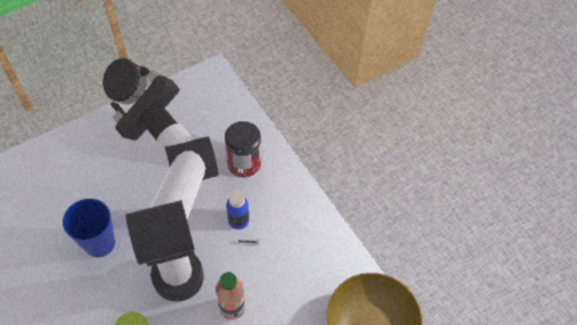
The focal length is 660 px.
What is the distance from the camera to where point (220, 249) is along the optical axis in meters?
1.312

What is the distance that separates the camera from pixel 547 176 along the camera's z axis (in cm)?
224.2

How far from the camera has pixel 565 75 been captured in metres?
2.479

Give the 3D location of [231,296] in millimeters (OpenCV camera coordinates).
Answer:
(-100, 236, 1144)

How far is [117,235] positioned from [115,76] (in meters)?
0.316

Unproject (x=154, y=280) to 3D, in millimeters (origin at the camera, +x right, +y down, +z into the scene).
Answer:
(-256, 224, 1236)

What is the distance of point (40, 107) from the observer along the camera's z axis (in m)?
2.339

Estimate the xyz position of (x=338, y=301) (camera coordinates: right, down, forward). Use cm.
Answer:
(9.5, 26.5, 123.5)

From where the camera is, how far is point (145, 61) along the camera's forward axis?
2.460 metres

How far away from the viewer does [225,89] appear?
1.527 m

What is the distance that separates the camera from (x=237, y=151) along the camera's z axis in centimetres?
131.4

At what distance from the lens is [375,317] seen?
124.1 cm

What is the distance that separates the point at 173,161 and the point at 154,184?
0.240 metres

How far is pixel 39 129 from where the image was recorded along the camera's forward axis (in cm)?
228.8
